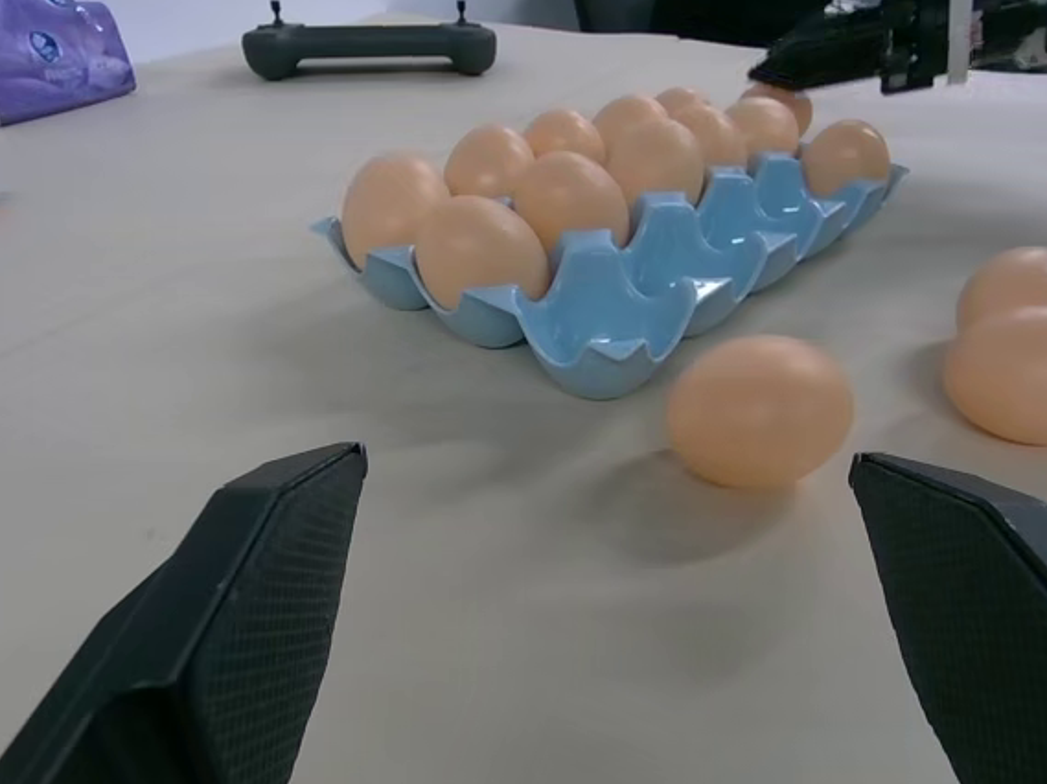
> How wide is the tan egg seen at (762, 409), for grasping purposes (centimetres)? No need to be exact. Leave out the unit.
5
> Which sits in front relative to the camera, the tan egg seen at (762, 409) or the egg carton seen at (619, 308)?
tan egg
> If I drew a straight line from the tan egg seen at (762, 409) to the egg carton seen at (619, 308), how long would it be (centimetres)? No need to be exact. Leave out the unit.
7
